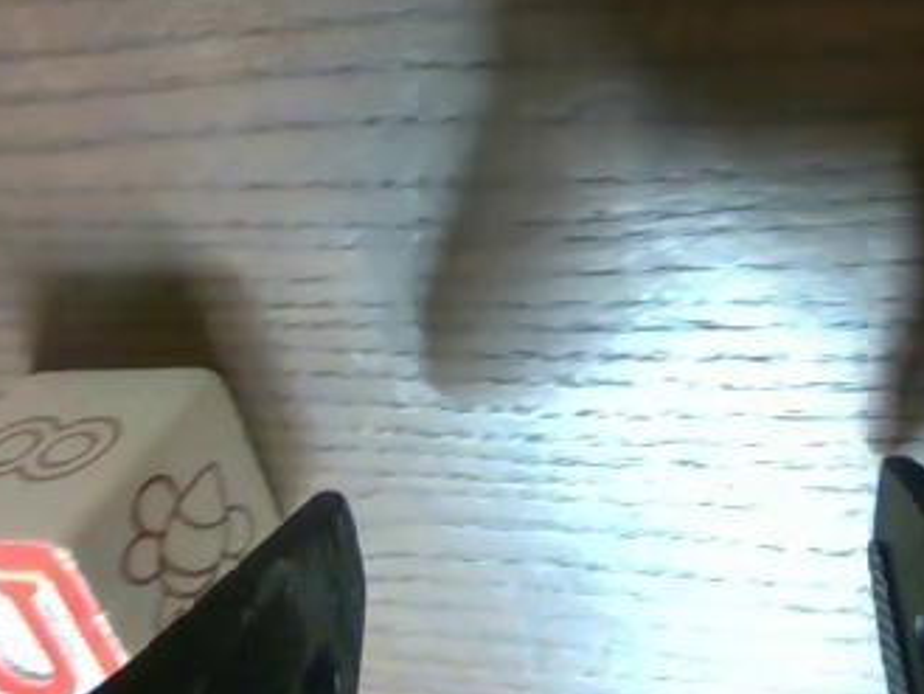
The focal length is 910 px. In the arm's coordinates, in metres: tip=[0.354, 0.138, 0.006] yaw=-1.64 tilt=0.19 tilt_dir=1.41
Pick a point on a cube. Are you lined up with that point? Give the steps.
Cube: pixel (66, 529)
Spot straight below the gripper: (614, 453)
Gap right in the image ≈ -0.052 m
Gap up in the image ≈ 0.003 m
Image right, in the arm's axes = (cos(yaw), sin(yaw)) = (cos(-1.64), sin(-1.64)) = (-0.069, -0.998)
Image up, in the arm's axes = (-sin(yaw), cos(yaw)) = (0.998, -0.069)
Move = gap right × image right + gap up × image up = -0.052 × (-0.069, -0.998) + 0.003 × (0.998, -0.069) = (0.007, 0.052) m
Target = tip + move = (0.354, 0.138) + (0.007, 0.052) = (0.361, 0.190) m
Distance to move = √(0.007² + 0.052²) = 0.052 m
Lined up (within 0.02 m)? 0.052 ≥ 0.02, so no
